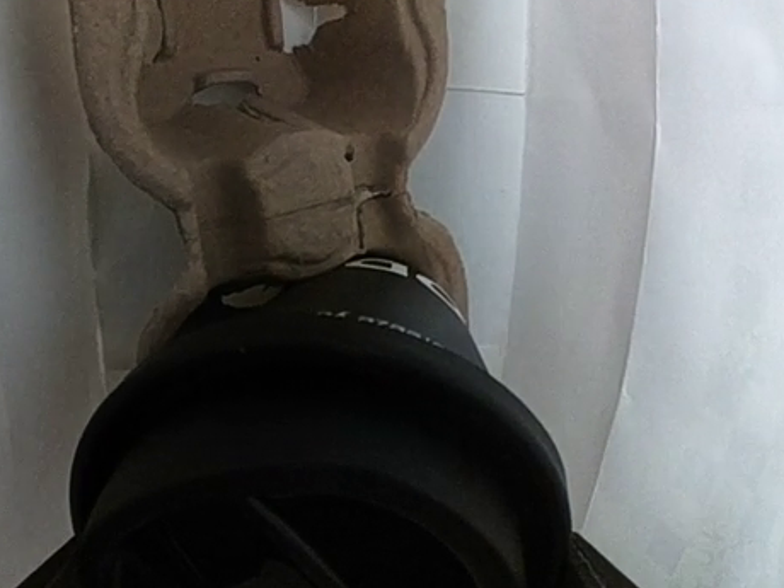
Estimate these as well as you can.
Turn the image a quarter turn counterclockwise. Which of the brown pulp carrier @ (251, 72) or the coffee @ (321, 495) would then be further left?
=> The brown pulp carrier
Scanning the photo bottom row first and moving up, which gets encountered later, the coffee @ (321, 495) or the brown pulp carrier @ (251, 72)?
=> The brown pulp carrier
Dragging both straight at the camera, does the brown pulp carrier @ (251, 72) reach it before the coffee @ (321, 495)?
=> No
